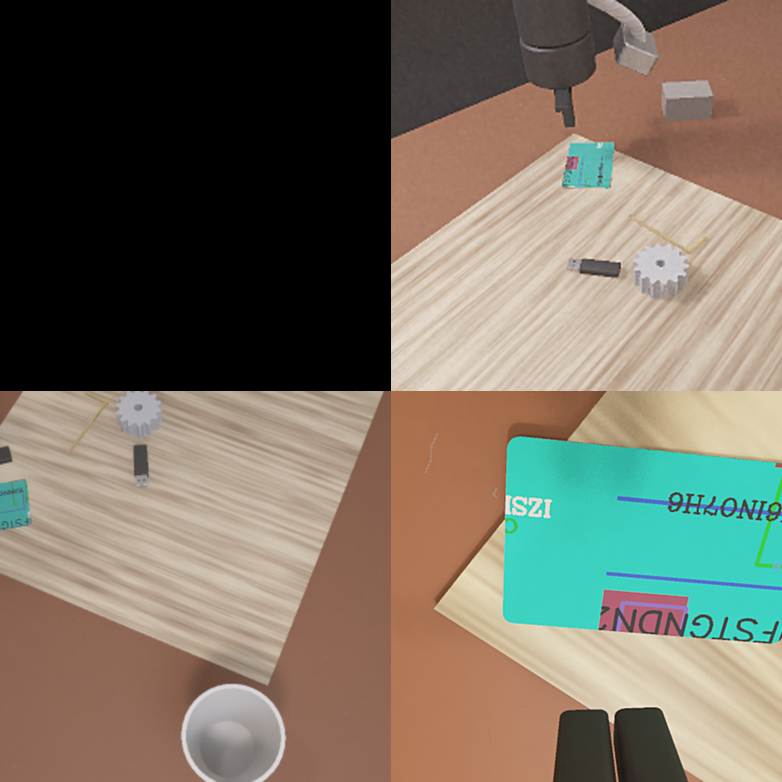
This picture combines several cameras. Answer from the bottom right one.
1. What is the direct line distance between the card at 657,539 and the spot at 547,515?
31 mm or so.
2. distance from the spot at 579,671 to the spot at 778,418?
About 91 mm.
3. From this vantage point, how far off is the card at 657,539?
The card at 657,539 sits about 122 mm away.
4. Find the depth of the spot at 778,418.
110 mm.
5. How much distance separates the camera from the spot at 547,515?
It's 118 mm away.
